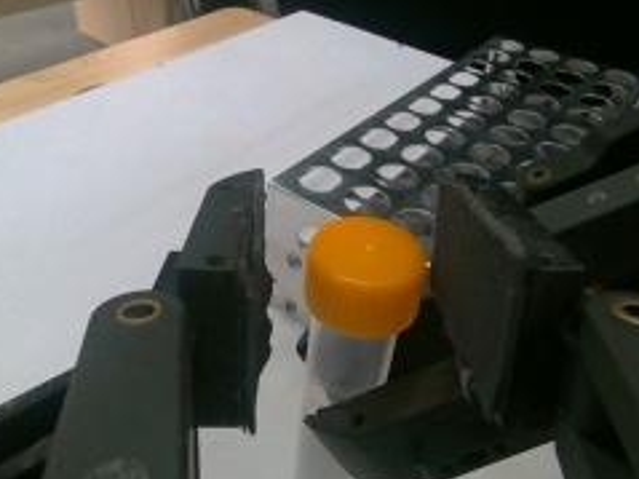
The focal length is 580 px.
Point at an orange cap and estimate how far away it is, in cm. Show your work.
Location: (364, 284)
Endpoints: (305, 267), (424, 287)
Size in pixels = sqrt((424 - 305)**2 + (287 - 267)**2) = 121 px
True size ~ 2.0 cm
Depth = focal length * true size / size in pixels = 580 * 2.0 / 121 = 9.6 cm
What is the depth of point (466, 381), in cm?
9.6
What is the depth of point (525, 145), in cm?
27.8
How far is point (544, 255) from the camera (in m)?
0.071
